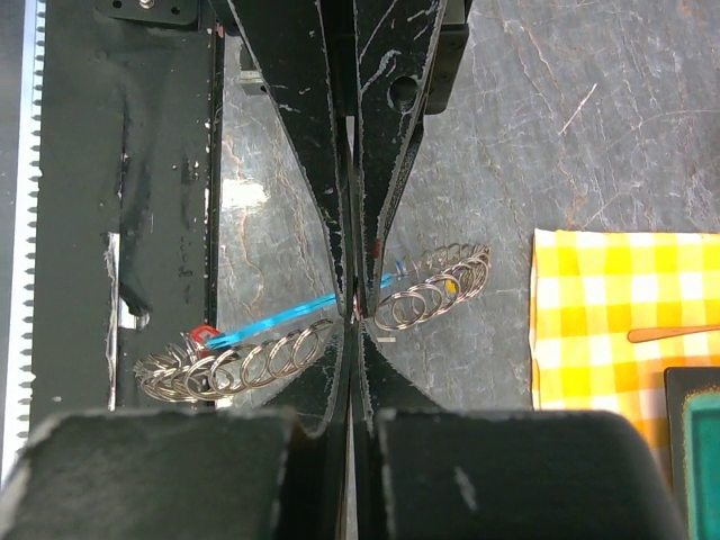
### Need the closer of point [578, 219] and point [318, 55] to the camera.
Point [318, 55], I think.

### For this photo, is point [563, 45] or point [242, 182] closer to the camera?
That's point [242, 182].

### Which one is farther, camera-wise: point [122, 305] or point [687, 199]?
Point [687, 199] is the more distant one.

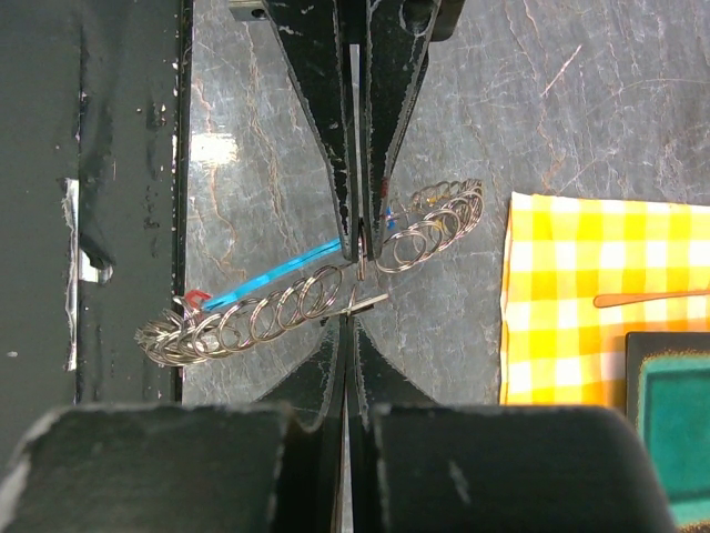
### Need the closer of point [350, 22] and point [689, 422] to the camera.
Point [350, 22], I think.

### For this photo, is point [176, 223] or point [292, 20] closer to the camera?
That's point [292, 20].

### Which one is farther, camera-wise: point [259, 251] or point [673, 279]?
Point [673, 279] is the more distant one.

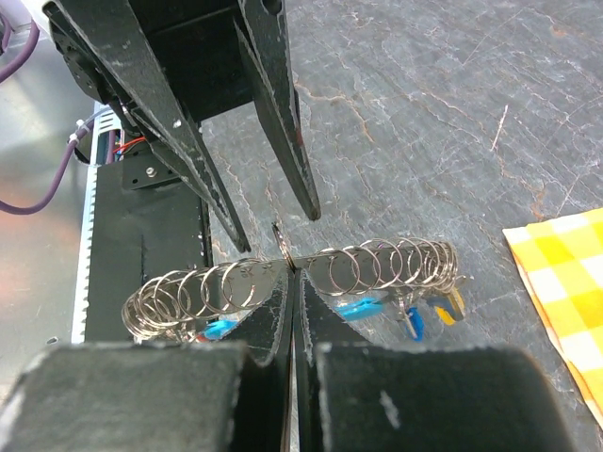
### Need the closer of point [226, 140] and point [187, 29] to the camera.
Point [187, 29], I think.

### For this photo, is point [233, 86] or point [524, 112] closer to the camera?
That's point [233, 86].

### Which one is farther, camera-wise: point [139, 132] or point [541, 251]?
Point [139, 132] is the more distant one.

